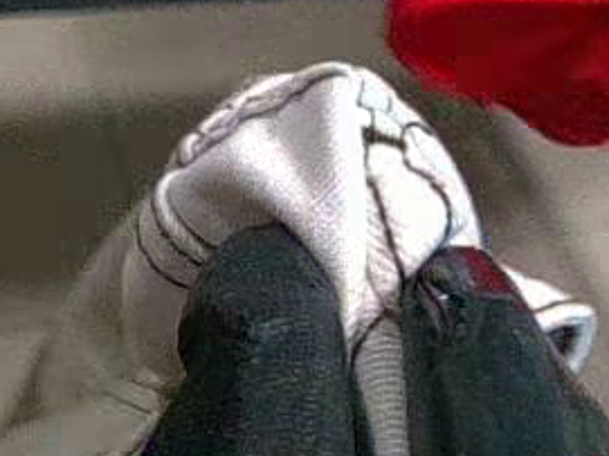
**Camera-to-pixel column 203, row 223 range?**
10.4 cm

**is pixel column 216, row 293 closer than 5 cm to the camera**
Nope

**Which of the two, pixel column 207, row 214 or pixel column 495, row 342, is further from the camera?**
Pixel column 207, row 214

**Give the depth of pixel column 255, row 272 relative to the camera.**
8.1 cm

